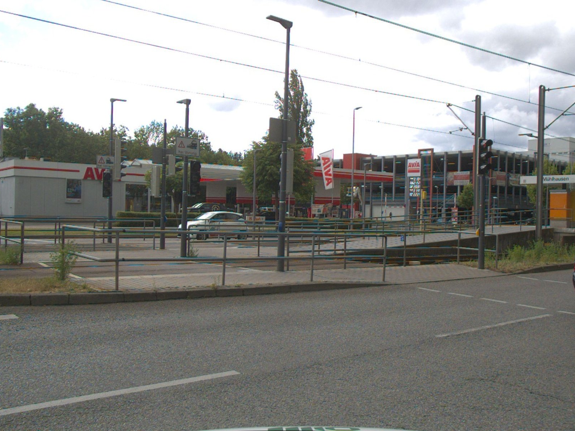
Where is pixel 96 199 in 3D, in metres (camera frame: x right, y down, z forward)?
(-15.45, -1.27, 46.84)

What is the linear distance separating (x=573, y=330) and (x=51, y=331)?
676 centimetres

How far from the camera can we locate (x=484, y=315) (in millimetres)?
8802

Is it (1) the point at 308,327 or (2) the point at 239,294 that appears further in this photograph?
(2) the point at 239,294

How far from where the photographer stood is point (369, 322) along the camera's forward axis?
7.99 m

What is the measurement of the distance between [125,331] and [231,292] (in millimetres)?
2930

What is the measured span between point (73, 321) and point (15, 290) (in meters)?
1.94

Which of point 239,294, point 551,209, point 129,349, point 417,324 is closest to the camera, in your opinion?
point 129,349

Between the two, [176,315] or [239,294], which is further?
[239,294]

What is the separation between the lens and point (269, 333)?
704 cm

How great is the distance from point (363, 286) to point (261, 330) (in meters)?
4.61

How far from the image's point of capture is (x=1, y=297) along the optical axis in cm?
795

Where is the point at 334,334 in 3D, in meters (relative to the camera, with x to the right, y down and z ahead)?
(0.57, 1.40, 7.14)

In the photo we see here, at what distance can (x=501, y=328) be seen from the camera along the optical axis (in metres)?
7.86

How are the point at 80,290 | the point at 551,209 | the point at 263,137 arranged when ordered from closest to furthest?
the point at 80,290, the point at 551,209, the point at 263,137

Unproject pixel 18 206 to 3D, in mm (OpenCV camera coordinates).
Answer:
(-20066, -627, 43181)

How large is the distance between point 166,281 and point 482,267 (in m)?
8.98

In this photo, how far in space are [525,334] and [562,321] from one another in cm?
138

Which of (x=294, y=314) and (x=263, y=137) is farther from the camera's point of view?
(x=263, y=137)

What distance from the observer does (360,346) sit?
6.65 m

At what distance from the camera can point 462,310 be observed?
9091 mm

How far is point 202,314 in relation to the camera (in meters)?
8.04

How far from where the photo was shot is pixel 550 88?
88.1ft
